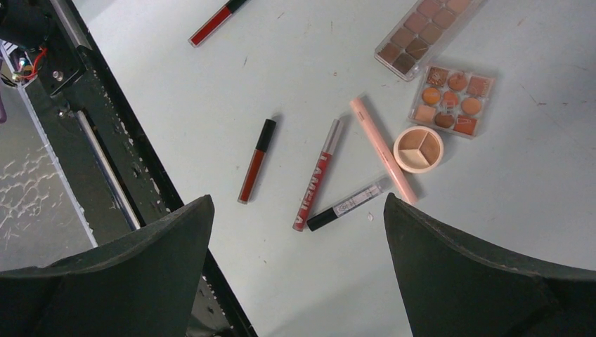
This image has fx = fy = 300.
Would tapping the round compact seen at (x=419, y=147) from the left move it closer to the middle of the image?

no

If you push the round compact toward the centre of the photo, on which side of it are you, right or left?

right

